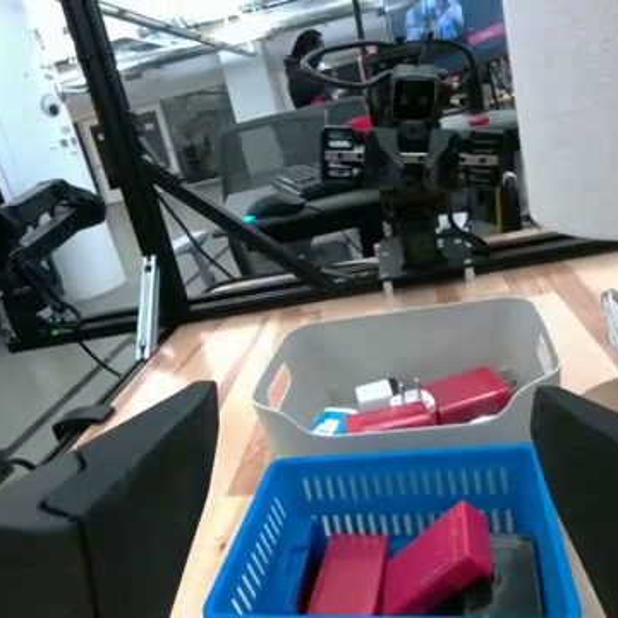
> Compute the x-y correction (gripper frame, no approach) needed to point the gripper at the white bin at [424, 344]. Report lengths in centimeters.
Go 7.0 cm to the right and 12.9 cm down.
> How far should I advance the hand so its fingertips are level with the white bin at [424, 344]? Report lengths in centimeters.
32.0 cm forward.
